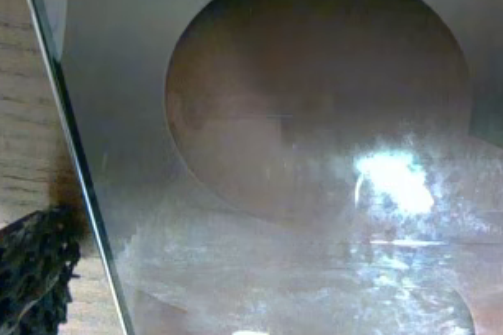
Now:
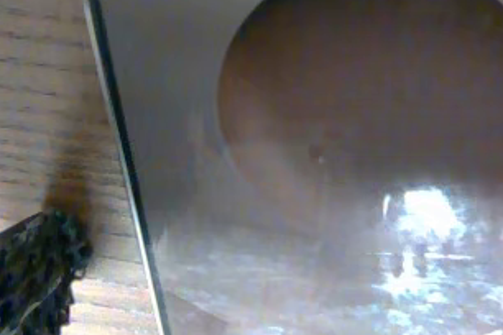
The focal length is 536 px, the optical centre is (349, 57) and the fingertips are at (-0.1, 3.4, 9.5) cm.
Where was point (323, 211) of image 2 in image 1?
[273, 204]
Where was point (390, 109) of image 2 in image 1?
[333, 106]
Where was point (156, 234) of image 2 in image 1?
[113, 231]
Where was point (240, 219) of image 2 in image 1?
[194, 214]
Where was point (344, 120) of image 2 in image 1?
[290, 118]
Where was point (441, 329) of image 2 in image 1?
[389, 310]
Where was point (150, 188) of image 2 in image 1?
[105, 188]
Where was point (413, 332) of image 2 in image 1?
[363, 314]
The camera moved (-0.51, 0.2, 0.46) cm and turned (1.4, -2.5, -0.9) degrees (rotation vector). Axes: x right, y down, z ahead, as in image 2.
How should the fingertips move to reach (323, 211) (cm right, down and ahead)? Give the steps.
Same point in image 1: (273, 204)
Lens distortion: small
Corrected for the turn = (273, 204) rotated by (-1.4, 2.5, 0.9) degrees = (294, 216)
Parallax in x = 294 - 323 = -29 px
Pixels from centre = 294 - 349 = -55 px
Depth = (focal length * move right - pixels from centre * move ahead) / parallax = (536 * (-0.51) - (-55) * 0.46) / (-29) = (-273.36 - (-25.3)) / (-29) = -248.06 / (-29) = 8.6 cm
Right of the camera = (x - centre x) * depth / focal length = (323 - 349) * 8.6 / 536 = -0.4 cm
Down from the camera = (y - centre y) * depth / focal length = (211 - 57) * 8.6 / 536 = 2.5 cm
From the fingertips = (right, down, depth) - fingertips = (-0.4, 2.5, 8.6) - (-0.1, 3.4, 9.5) = (-0.3, -0.9, -0.9) cm
Is that point where the fingertips would close? maybe
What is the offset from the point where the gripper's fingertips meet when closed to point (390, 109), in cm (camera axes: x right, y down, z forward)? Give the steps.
Same point in image 1: (333, 106)
Lens distortion: small
Corrected for the turn = (333, 106) rotated by (-1.4, 2.5, 0.9) degrees = (356, 119)
Parallax in x = 356 - 390 = -34 px
Pixels from centre = 356 - 349 = 7 px
Depth = (focal length * move right - pixels from centre * move ahead) / parallax = (536 * (-0.51) - 7 * 0.46) / (-34) = (-273.36 - 3.22) / (-34) = -276.58 / (-34) = 8.1 cm
Right of the camera = (x - centre x) * depth / focal length = (390 - 349) * 8.1 / 536 = 0.6 cm
Down from the camera = (y - centre y) * depth / focal length = (109 - 57) * 8.1 / 536 = 0.8 cm
From the fingertips = (right, down, depth) - fingertips = (0.6, 0.8, 8.1) - (-0.1, 3.4, 9.5) = (0.7, -2.6, -1.4) cm
Is that point where the fingertips would close? no
